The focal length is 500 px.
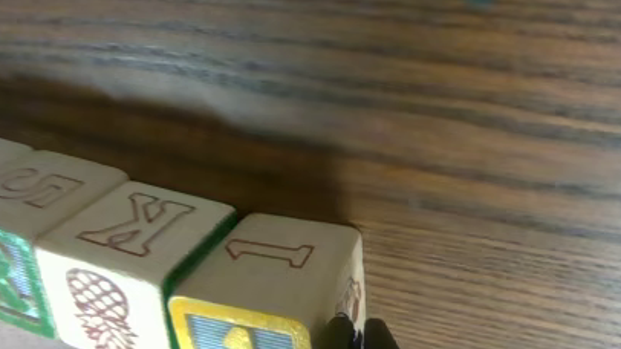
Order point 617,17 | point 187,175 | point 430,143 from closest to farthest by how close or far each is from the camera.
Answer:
1. point 617,17
2. point 430,143
3. point 187,175

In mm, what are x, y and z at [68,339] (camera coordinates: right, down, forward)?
(-53, 36, 116)

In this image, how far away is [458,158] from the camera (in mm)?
95

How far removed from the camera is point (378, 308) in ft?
0.39

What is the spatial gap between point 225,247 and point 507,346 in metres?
0.07

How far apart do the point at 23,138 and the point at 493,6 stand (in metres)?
0.12

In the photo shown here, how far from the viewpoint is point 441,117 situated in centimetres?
9.2

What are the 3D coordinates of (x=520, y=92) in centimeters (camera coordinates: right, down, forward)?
(3.7, -1.4, 8.5)

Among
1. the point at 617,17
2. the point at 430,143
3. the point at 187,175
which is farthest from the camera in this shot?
the point at 187,175

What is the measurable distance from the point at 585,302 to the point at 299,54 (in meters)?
0.08

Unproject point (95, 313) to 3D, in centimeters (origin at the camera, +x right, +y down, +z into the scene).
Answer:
(-4.4, 2.9, 10.7)

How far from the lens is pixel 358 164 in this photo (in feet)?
0.34

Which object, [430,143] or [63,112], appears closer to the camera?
[430,143]

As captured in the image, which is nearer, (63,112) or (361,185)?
(361,185)

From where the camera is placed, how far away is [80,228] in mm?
109

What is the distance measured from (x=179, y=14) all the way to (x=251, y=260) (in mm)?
53

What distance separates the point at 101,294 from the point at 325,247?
46 millimetres

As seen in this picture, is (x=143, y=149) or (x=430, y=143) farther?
(x=143, y=149)

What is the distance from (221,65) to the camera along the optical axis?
0.347 ft

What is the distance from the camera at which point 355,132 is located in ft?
0.33

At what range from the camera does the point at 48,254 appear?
10.5 centimetres

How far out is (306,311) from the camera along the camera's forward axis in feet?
0.30

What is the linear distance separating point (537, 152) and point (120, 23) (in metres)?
0.09
